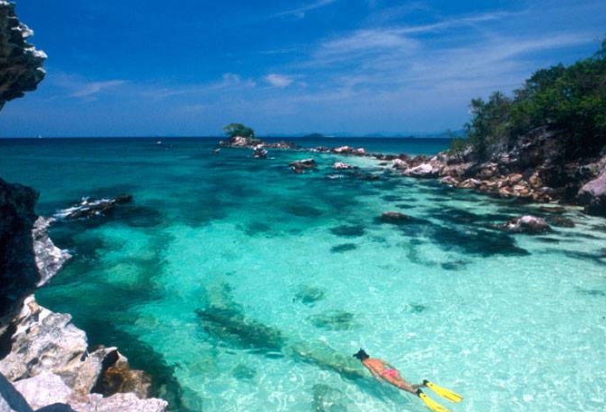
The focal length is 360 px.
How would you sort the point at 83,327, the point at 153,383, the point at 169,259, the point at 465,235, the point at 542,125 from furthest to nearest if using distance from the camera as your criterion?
the point at 542,125, the point at 465,235, the point at 169,259, the point at 83,327, the point at 153,383

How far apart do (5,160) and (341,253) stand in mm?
63397

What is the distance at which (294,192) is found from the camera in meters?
31.1

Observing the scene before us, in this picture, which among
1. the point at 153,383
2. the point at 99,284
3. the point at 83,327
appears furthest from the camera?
the point at 99,284

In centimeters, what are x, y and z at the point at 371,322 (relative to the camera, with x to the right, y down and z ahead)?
(194, 335, 1039)

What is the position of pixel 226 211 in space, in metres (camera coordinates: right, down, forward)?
(-5.09, 0.41, 23.51)

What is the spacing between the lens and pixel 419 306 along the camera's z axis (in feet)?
37.1

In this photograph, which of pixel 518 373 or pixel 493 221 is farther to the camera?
pixel 493 221

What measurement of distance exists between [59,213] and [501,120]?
3835 centimetres

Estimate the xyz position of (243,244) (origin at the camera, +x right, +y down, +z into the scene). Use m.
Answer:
(-2.87, 1.85, 17.06)

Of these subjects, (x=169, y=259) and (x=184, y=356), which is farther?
(x=169, y=259)

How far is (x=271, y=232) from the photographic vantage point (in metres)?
19.1

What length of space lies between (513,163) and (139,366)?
33027mm

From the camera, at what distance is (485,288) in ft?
41.1

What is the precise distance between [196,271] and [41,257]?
970 centimetres

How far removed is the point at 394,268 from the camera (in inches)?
562

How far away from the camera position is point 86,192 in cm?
2877

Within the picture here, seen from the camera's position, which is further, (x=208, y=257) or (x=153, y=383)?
(x=208, y=257)

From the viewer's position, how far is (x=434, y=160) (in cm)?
4463

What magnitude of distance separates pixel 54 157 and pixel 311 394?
2785 inches

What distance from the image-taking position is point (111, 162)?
5445 centimetres

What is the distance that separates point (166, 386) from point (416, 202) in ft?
74.3

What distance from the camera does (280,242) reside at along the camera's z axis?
17402mm
